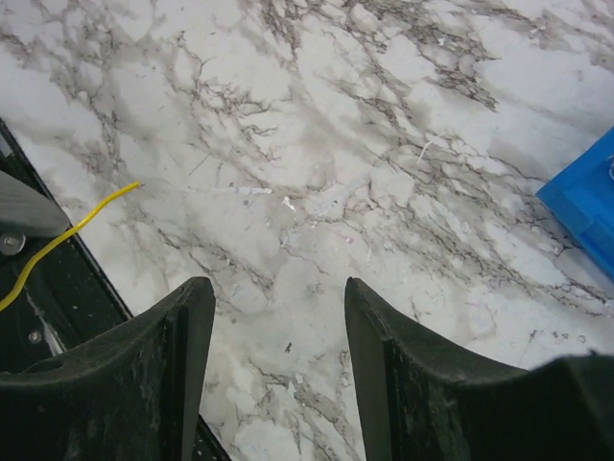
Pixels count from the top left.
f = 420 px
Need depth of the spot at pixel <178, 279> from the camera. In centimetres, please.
about 37.9 centimetres
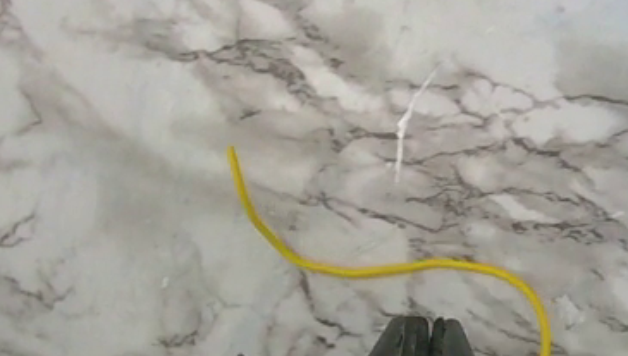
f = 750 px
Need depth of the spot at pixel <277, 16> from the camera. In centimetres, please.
about 27.7 centimetres
